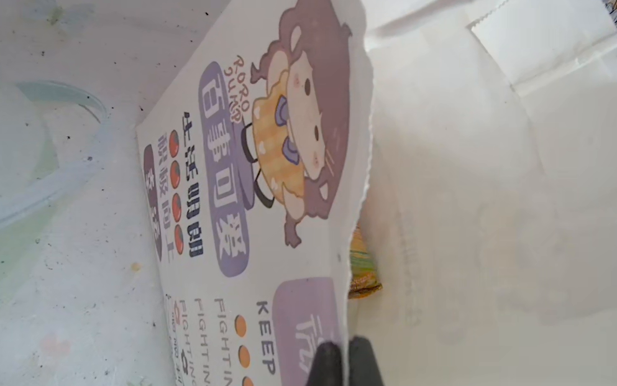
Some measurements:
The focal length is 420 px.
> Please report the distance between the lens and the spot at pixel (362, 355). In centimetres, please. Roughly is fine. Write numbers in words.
nine centimetres
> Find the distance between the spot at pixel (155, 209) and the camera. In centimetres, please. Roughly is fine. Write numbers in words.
thirty centimetres
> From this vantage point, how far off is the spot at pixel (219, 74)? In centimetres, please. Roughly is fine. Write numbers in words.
eighteen centimetres
